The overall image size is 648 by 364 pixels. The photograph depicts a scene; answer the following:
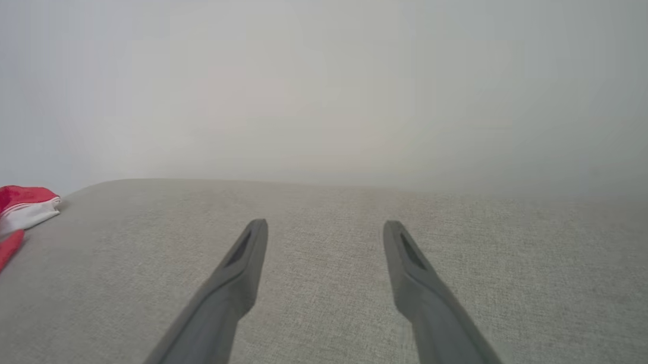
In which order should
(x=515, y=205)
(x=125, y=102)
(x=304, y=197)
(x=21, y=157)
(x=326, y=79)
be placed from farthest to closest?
(x=21, y=157), (x=125, y=102), (x=326, y=79), (x=304, y=197), (x=515, y=205)

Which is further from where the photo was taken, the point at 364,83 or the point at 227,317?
the point at 364,83

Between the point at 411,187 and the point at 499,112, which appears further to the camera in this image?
the point at 411,187

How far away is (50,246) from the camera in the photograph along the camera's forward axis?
1.161ft

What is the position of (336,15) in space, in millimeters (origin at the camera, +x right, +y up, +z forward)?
(16, 227, 395)

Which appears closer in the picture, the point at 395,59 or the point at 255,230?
the point at 255,230

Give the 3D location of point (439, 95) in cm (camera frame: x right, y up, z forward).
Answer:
(16.0, 11.9, 40.7)

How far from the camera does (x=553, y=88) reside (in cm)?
36.0

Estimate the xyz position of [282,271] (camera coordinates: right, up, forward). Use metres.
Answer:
(-0.035, -0.075, 0.248)

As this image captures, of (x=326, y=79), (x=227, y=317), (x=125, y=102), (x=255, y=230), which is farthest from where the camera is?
(x=125, y=102)

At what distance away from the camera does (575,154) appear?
0.387 m

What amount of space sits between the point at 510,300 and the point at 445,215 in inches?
3.93

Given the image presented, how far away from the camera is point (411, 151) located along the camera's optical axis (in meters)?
0.460

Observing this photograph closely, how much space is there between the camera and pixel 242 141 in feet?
1.817

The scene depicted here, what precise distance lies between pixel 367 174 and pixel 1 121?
3.163 ft

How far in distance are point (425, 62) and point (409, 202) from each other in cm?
20.6

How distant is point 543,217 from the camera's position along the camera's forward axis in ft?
0.827

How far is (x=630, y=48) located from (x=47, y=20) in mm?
944

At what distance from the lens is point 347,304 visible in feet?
0.678

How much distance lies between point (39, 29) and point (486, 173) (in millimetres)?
891

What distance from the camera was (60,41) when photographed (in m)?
0.569

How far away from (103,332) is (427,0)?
47.2 centimetres

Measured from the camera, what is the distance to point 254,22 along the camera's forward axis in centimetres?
43.4
